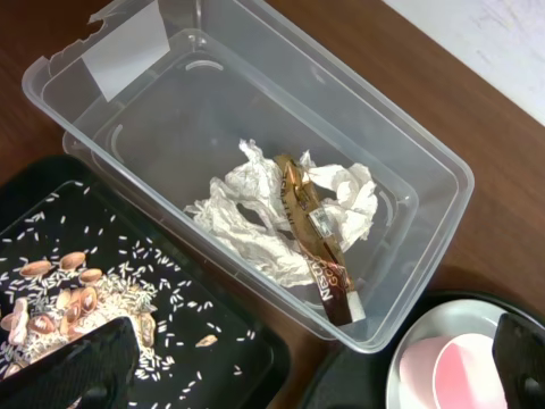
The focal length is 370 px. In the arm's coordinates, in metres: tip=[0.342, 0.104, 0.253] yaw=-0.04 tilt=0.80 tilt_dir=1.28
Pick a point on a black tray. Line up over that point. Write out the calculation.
Black tray: at (57, 188)
Spot straight below the gripper: (246, 325)
Gap right in the picture: about -0.176 m
Gap up in the picture: about 0.116 m
Picture right, in the arm's axes = (cos(yaw), sin(yaw)) = (cos(-0.04), sin(-0.04)) = (0.999, -0.040)
Picture up, in the arm's axes = (-sin(yaw), cos(yaw)) = (0.040, 0.999)
Move = gap right * picture right + gap up * picture up = -0.176 * (0.999, -0.040) + 0.116 * (0.040, 0.999) = (-0.171, 0.123) m
Goal = tip + move = (0.342, 0.104) + (-0.171, 0.123) = (0.171, 0.227) m
Length of the move = sqrt((-0.171)^2 + 0.123^2) = 0.211 m
Lined up before moving (within 0.02 m)? 0.211 >= 0.02, so no
